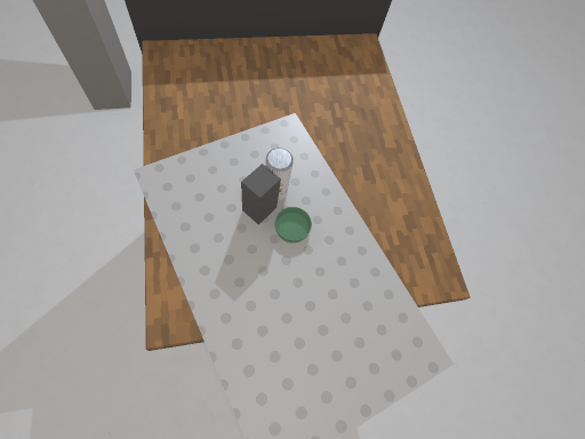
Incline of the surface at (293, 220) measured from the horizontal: 1 deg
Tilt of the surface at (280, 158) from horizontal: 0 deg
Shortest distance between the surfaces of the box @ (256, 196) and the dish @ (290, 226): 1.7 centimeters
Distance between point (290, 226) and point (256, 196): 14.1 centimeters
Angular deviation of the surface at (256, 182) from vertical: 90 deg
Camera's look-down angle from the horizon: 65 deg
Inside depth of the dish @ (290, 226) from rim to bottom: 2.2 centimeters
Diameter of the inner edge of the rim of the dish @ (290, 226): 7.4 centimeters
